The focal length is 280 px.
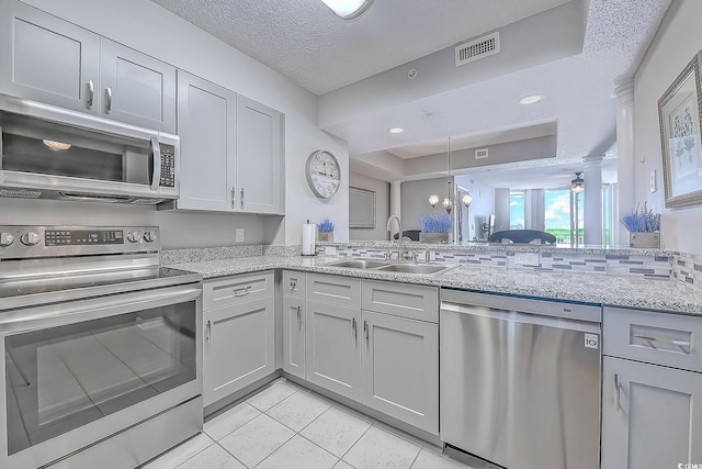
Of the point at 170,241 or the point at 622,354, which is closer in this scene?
the point at 622,354

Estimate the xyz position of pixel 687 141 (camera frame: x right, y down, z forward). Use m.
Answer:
(1.42, -0.39, 1.19)

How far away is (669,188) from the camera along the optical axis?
53.2 inches

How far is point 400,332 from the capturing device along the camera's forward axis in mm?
1620

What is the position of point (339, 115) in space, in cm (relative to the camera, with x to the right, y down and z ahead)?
(-12, -120, 286)

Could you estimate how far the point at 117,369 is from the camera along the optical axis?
4.41ft

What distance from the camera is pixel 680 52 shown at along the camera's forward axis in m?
1.29

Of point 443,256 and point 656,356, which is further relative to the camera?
point 443,256

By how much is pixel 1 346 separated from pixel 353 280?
60.3 inches

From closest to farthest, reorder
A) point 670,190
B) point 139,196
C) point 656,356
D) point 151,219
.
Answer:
point 656,356
point 670,190
point 139,196
point 151,219

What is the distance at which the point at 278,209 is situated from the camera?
2582 millimetres

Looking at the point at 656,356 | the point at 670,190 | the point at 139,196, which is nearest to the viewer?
the point at 656,356

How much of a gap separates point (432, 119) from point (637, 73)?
4.66 ft

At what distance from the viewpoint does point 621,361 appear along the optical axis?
42.2 inches

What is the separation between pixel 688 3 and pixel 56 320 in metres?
2.99

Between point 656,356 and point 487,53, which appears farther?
point 487,53

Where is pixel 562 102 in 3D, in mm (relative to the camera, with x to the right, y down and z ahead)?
(1783, -1111, 2379)

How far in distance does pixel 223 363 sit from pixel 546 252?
217cm

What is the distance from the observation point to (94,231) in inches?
65.3

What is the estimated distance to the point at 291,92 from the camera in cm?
275

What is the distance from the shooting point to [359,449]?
60.3 inches

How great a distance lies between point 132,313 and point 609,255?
2.55m

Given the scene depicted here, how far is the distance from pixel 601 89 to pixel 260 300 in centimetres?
303
